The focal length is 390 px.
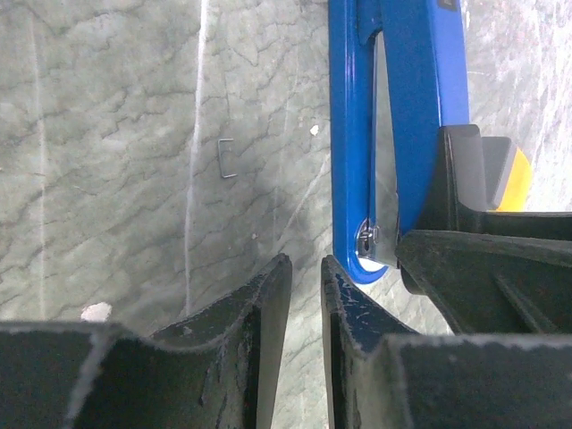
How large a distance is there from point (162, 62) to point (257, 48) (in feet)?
0.11

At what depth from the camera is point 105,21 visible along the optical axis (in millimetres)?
105

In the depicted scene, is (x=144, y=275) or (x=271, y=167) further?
(x=271, y=167)

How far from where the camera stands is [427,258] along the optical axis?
12.5 centimetres

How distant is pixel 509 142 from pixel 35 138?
225 mm

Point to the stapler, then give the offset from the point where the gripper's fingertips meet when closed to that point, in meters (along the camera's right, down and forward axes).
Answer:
(404, 99), offset (0.036, -0.059, -0.015)

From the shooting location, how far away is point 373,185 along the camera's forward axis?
0.16 meters

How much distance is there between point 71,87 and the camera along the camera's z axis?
0.337ft

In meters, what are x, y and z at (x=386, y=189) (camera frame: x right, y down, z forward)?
(0.042, -0.010, 0.156)

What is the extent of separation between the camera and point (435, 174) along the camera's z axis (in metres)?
0.13

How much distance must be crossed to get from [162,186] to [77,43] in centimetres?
4.3

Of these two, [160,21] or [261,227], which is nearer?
[160,21]

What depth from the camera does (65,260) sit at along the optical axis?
108 mm

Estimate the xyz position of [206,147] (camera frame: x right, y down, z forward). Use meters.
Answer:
(-0.025, -0.022, 0.127)

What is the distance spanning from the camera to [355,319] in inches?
3.31

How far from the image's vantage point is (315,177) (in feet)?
0.52

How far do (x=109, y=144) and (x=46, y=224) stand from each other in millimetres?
26
